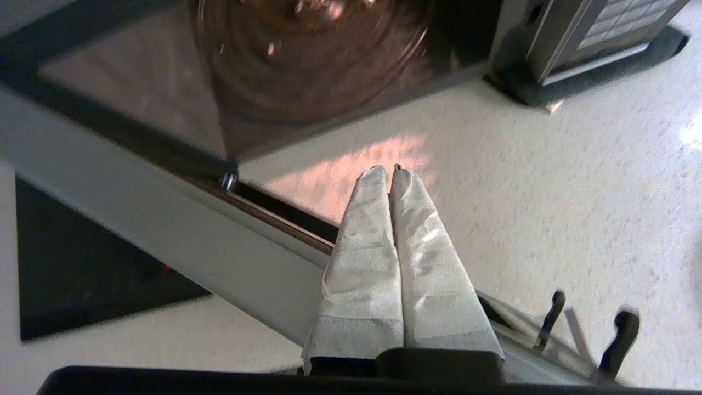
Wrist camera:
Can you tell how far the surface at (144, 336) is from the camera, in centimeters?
44.8
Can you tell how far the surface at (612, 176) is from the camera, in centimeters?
35.1
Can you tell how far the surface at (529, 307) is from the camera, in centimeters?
35.1
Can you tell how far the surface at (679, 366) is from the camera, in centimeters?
31.9
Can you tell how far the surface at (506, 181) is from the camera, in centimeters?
37.4
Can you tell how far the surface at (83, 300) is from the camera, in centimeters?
47.6
